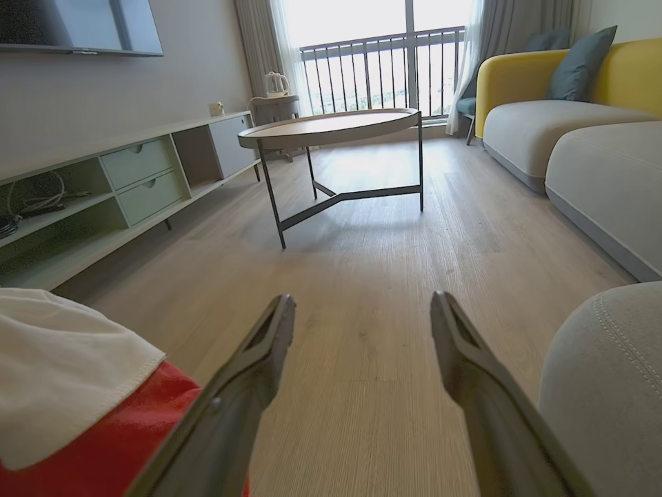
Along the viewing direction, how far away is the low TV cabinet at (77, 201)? The low TV cabinet at (77, 201) sits about 1.31 m away.
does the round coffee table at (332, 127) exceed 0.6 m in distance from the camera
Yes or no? yes
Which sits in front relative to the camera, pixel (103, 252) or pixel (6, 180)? Pixel (6, 180), by the look of it.
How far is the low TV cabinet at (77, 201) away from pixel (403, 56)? Roughly 3.07 m in a straight line.
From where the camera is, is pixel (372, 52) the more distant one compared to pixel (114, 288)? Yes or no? yes
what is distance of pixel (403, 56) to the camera 3.26 m or so.
